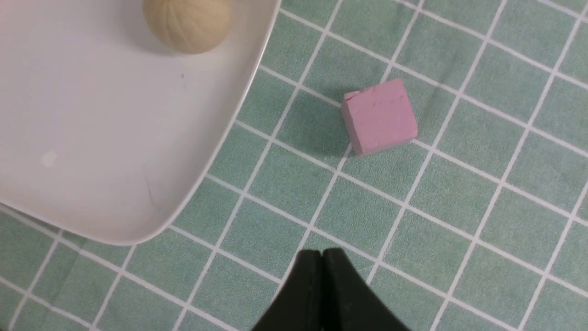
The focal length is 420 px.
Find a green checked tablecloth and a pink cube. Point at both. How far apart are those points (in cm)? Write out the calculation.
Green checked tablecloth: pixel (482, 220), depth ≈ 25.8 cm
Pink cube: pixel (379, 116), depth ≈ 23.1 cm
Offset across the image ≈ 9.2 cm
Depth offset = 25.8 − 23.1 = 2.7 cm
Distance = √(offset across the image² + depth offset²) = √(9.2² + 2.7²) = 9.6 cm
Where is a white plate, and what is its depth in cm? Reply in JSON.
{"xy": [92, 151], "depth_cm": 27.3}
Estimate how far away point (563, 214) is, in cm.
25.6
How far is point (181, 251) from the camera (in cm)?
26.5
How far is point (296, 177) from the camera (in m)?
0.27
